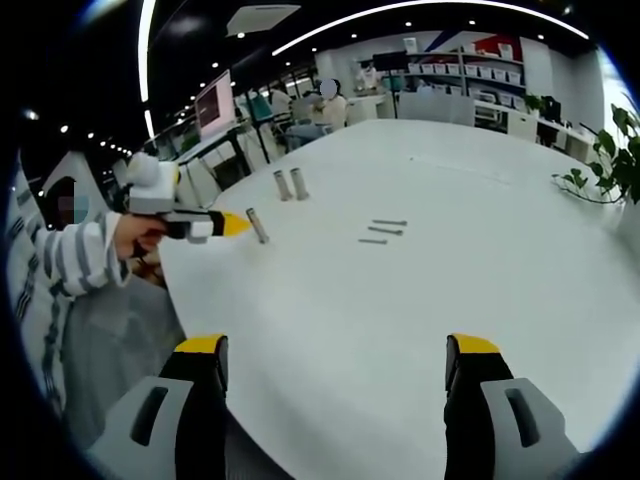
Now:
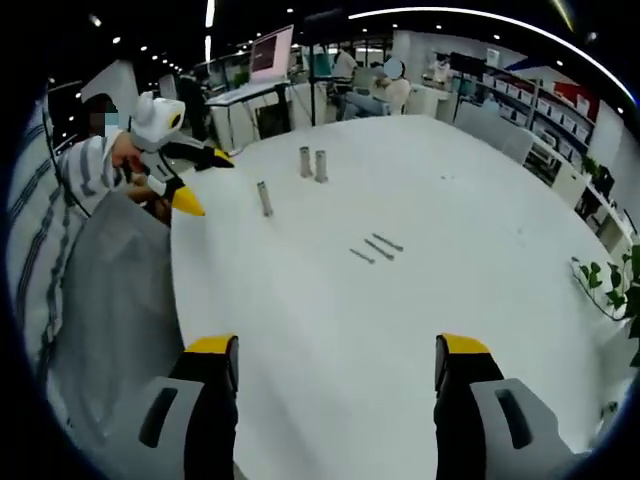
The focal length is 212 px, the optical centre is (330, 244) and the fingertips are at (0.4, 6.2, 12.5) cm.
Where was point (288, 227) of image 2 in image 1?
[287, 245]
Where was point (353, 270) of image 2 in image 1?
[369, 255]
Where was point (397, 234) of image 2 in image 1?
[394, 213]
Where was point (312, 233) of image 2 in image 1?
[314, 240]
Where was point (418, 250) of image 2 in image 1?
[419, 220]
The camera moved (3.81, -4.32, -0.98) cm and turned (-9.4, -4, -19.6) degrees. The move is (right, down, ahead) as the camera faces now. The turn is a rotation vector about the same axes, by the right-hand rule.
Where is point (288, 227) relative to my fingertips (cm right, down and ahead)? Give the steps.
Match in image 1: (287, 245)
Lens distortion: small
Corrected for the turn = (287, 245) rotated by (9.4, 4, 19.6) degrees = (309, 199)
Disparity in y = 199 - 227 = -28 px
Pixels from centre = 199 - 244 = -45 px
Depth = (focal length * move down - pixels from centre * move ahead) / disparity = (212 * (-4.32) - (-45) * (-0.98)) / (-28) = (-915.84 - 44.1) / (-28) = -959.94 / (-28) = 34.3 cm
Right of the camera = (x - centre x) * depth / focal length = (288 - 330) * 34.3 / 212 = -6.8 cm
Down from the camera = (y - centre y) * depth / focal length = (227 - 244) * 34.3 / 212 = -2.8 cm
From the fingertips = (right, down, depth) - fingertips = (-6.8, -2.8, 34.3) - (0.4, 6.2, 12.5) = (-7.2, -9.0, 21.8) cm
Between the fingers? no
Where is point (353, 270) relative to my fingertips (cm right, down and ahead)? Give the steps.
Match in image 1: (369, 255)
Lens distortion: small
Corrected for the turn = (369, 255) rotated by (9.4, 4, 19.6) degrees = (384, 236)
Disparity in y = 236 - 270 = -34 px
Pixels from centre = 236 - 244 = -8 px
Depth = (focal length * move down - pixels from centre * move ahead) / disparity = (212 * (-4.32) - (-8) * (-0.98)) / (-34) = (-915.84 - 7.84) / (-34) = -923.68 / (-34) = 27.2 cm
Right of the camera = (x - centre x) * depth / focal length = (353 - 330) * 27.2 / 212 = 3.0 cm
Down from the camera = (y - centre y) * depth / focal length = (270 - 244) * 27.2 / 212 = 3.3 cm
From the fingertips = (right, down, depth) - fingertips = (3.0, 3.3, 27.2) - (0.4, 6.2, 12.5) = (2.6, -2.9, 14.7) cm
Between the fingers? no
